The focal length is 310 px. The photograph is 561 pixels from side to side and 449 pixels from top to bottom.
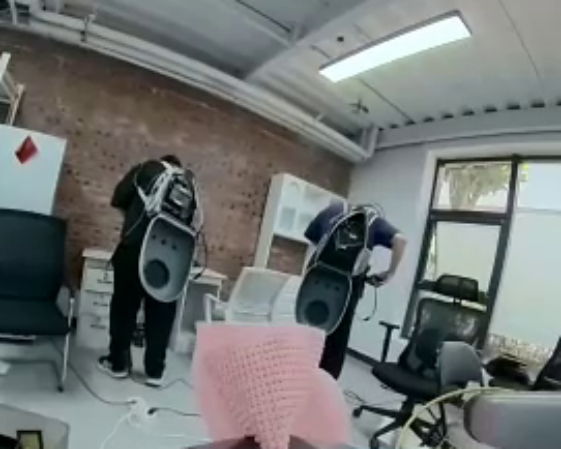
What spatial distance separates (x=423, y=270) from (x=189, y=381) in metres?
2.69

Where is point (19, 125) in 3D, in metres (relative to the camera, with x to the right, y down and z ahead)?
(-2.095, -0.897, 2.101)

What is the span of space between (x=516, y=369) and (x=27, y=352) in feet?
12.25

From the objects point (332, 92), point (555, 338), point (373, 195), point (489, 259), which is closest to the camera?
point (555, 338)

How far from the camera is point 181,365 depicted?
2.13 metres

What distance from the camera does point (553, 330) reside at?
7.040 feet

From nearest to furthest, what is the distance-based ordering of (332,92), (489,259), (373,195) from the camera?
(489,259), (332,92), (373,195)

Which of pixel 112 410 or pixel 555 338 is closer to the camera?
pixel 112 410

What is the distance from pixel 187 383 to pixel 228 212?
72.33 inches

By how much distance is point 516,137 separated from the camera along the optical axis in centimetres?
261.5

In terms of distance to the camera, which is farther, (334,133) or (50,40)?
(334,133)

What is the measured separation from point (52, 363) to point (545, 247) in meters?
4.04

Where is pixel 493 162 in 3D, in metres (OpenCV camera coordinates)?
(2.245, -0.722, 3.016)

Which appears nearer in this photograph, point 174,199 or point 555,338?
point 174,199

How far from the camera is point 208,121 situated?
121.68 inches

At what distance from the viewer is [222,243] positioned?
3217 mm

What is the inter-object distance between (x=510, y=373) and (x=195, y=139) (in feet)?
11.70

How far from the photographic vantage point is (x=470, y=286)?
6.671 feet

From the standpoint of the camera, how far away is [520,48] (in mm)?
1877

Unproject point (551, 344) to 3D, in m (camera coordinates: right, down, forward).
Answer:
(2.395, 0.944, 2.121)

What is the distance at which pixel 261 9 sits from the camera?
227.9 cm

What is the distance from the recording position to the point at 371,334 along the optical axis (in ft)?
11.08

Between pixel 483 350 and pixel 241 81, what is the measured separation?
135.13 inches
